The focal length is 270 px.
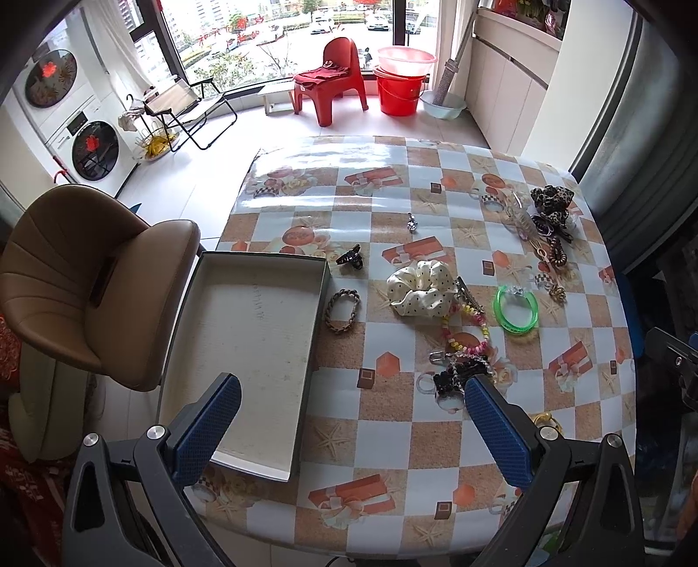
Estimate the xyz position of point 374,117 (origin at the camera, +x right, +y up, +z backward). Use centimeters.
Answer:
(15.0, 121.2, -150.3)

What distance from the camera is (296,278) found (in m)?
0.387

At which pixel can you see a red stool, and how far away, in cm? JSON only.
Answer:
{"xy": [332, 87], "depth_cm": 126.3}

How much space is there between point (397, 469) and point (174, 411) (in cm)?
32.5

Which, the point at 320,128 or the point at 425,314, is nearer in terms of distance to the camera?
the point at 425,314

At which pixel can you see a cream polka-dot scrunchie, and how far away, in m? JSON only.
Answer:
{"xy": [421, 288], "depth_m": 0.352}

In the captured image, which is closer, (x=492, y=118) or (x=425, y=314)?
(x=425, y=314)

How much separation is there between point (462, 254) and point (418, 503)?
1.188ft

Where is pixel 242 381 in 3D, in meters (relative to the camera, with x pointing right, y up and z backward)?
(-0.148, -0.112, -0.330)

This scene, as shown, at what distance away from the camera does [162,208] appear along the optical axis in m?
1.314

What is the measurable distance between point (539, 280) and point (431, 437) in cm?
30.3

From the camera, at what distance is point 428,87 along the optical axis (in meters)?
1.501

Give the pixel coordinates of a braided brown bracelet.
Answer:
(343, 311)

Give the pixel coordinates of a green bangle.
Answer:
(516, 309)

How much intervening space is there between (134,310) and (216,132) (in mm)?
1756

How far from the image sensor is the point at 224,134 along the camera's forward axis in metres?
1.574

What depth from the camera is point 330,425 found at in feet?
1.008

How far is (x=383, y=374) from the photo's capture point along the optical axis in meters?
0.330

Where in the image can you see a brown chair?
(83, 284)

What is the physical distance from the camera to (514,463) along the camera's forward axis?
0.064 m

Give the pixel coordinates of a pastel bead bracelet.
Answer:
(465,332)

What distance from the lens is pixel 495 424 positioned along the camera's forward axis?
0.269 feet

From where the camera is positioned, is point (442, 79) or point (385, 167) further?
point (442, 79)
